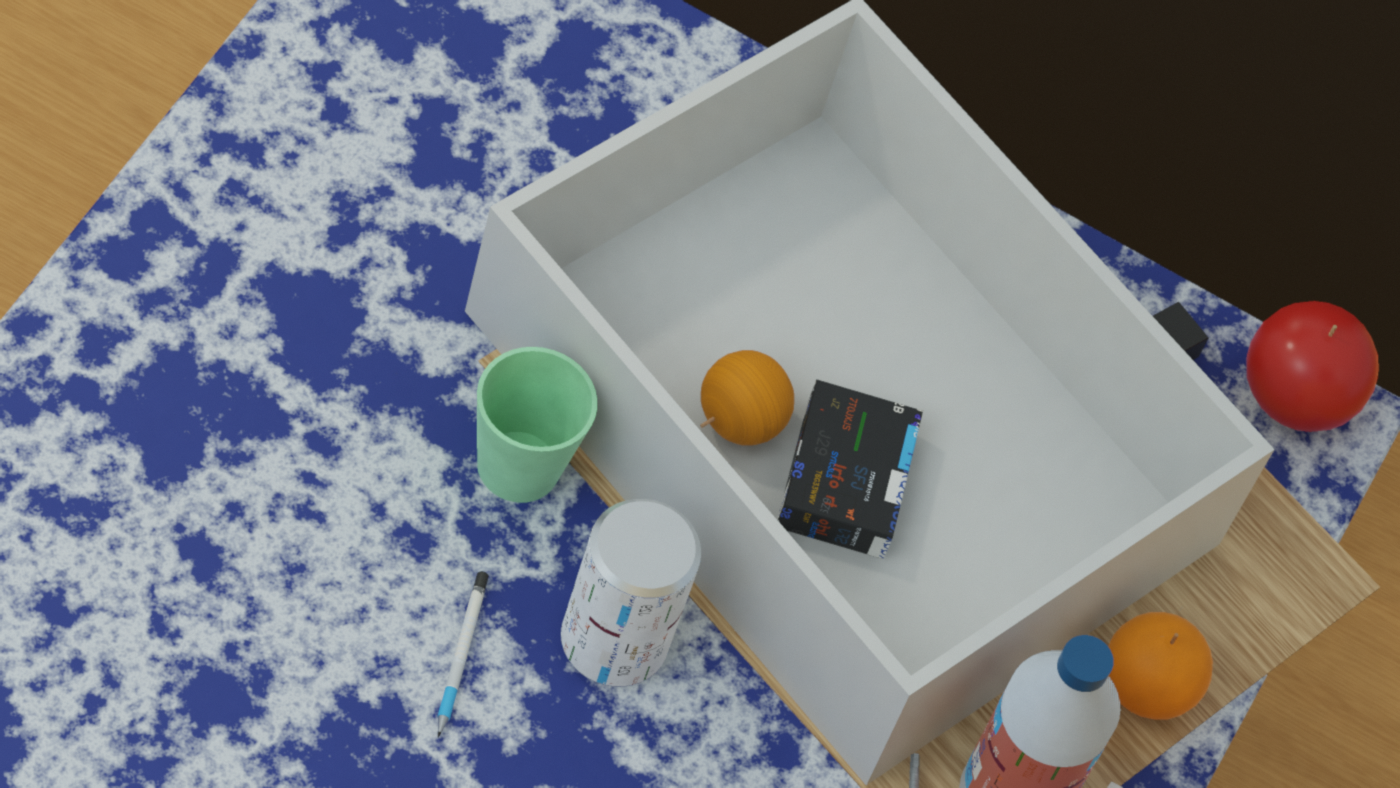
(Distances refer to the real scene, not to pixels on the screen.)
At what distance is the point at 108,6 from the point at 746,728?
119.7 centimetres

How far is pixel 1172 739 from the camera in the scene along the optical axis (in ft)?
8.478

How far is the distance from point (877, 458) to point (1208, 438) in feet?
0.672

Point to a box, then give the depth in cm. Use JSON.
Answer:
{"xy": [849, 469], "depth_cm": 260.6}

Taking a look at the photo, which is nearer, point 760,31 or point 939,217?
point 939,217

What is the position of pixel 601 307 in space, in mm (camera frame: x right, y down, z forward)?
(-63, -55, 2670)

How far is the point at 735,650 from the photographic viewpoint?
8.413 ft

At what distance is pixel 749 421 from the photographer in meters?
2.593

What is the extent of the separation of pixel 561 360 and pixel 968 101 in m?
0.690

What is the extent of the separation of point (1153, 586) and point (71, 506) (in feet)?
2.205

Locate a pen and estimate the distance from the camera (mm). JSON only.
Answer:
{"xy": [462, 650], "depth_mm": 2523}

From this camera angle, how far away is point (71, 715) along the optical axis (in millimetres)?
2464

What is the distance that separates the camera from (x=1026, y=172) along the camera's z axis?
317.9 centimetres

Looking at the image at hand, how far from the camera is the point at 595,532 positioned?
2.450m

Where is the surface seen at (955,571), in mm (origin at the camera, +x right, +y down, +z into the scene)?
(159, 110, 2615)

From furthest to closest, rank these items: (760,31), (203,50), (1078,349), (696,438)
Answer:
(203,50), (760,31), (1078,349), (696,438)

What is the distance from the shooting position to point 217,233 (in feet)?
8.705

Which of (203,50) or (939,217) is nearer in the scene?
(939,217)

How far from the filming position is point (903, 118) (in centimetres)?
269.7
